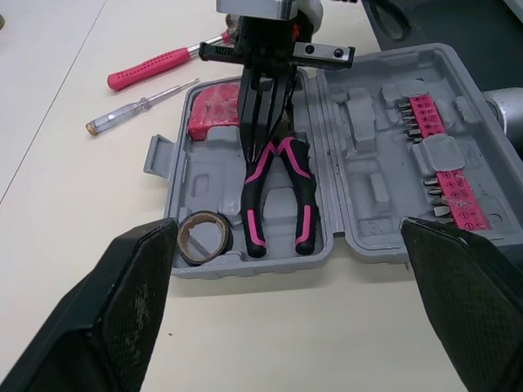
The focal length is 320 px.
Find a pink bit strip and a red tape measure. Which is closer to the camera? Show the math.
Pink bit strip: pixel (446, 175), depth ≈ 21.5 cm
Red tape measure: pixel (214, 118), depth ≈ 28.3 cm
Comparison: 21.5 < 28.3
Closer to the camera: pink bit strip
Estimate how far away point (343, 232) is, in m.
0.205
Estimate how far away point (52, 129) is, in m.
0.360
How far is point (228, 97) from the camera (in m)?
0.296
